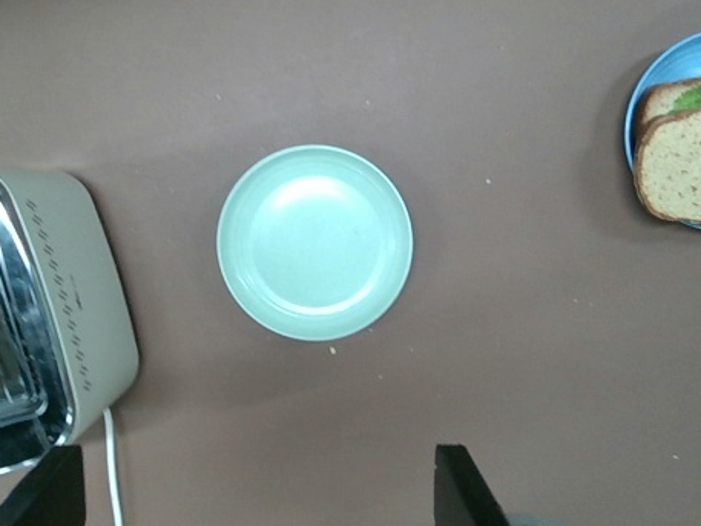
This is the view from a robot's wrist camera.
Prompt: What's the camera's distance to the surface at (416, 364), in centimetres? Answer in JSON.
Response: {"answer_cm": 64.7}

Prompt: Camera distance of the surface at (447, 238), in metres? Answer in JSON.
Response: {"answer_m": 0.632}

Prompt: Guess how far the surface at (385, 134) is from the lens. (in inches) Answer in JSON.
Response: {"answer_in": 24.3}

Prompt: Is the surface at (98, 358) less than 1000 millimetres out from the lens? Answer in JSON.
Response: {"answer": true}

